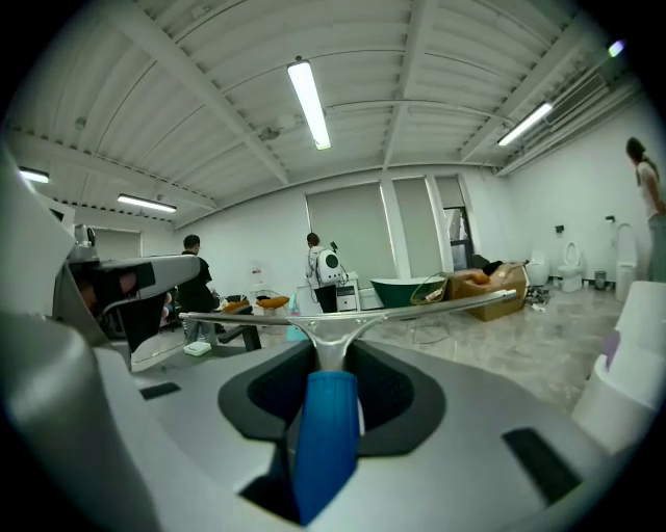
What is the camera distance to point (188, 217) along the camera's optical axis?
321.2 centimetres

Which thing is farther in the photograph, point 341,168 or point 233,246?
point 233,246

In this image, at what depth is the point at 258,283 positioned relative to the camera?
9.864 feet

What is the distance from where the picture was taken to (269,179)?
9.184ft

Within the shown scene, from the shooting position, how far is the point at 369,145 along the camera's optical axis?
2.217 meters

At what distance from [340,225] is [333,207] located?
413 mm

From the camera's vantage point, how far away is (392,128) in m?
1.645

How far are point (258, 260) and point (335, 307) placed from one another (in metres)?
1.960

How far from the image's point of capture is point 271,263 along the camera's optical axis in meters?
3.089

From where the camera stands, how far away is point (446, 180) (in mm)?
2672

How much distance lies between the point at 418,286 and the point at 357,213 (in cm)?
177.4

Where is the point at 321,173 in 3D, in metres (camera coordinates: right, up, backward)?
(-0.193, 1.702, -2.685)

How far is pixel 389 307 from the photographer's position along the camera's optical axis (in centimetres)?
235.6

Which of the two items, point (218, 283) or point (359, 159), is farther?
point (218, 283)

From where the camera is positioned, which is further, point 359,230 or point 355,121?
point 359,230

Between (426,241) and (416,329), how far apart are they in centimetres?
176.9

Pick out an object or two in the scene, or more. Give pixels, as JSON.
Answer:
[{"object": "blue handle", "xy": [325, 437]}, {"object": "blade", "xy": [342, 320]}]

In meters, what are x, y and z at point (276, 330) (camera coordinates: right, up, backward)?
(-0.985, -1.197, -2.602)
